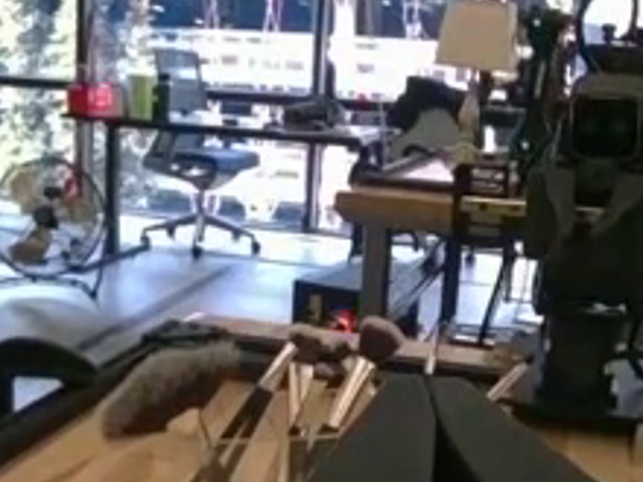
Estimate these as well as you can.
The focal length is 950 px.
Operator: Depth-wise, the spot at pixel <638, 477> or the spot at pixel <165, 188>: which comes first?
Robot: the spot at pixel <638, 477>
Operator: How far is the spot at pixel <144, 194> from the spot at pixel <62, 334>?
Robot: approx. 4.4 ft
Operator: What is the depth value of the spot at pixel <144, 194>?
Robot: approx. 15.9 ft
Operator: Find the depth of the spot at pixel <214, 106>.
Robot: approx. 15.1 ft
